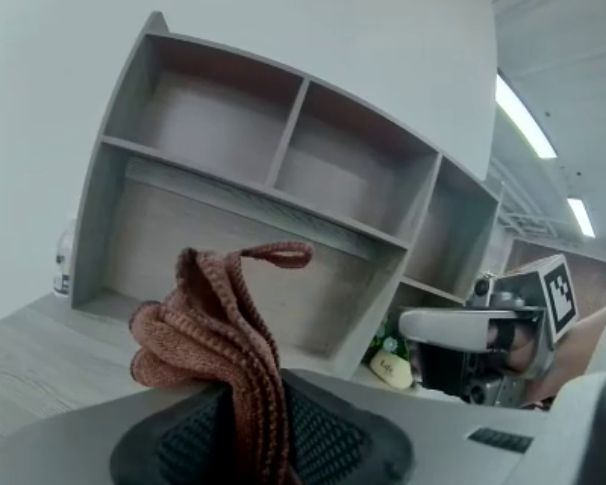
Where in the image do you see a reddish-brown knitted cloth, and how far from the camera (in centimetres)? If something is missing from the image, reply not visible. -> [229, 352], 8.2 centimetres
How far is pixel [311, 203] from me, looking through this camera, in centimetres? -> 39.7 centimetres
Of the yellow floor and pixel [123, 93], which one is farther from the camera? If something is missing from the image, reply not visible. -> not visible
